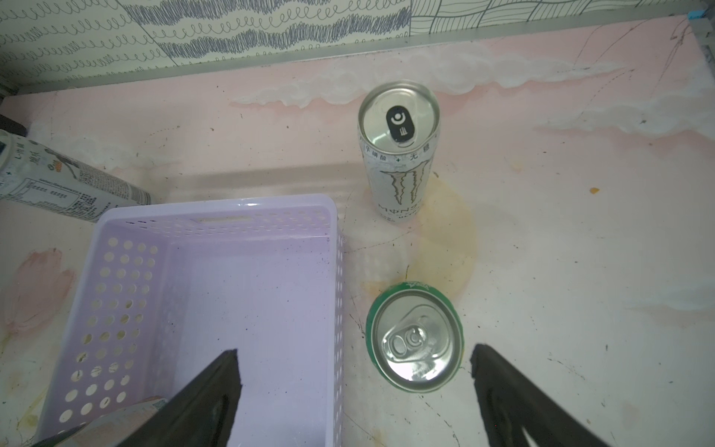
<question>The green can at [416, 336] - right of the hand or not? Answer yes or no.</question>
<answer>Yes.</answer>
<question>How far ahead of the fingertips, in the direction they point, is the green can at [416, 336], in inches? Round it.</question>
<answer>2</answer>
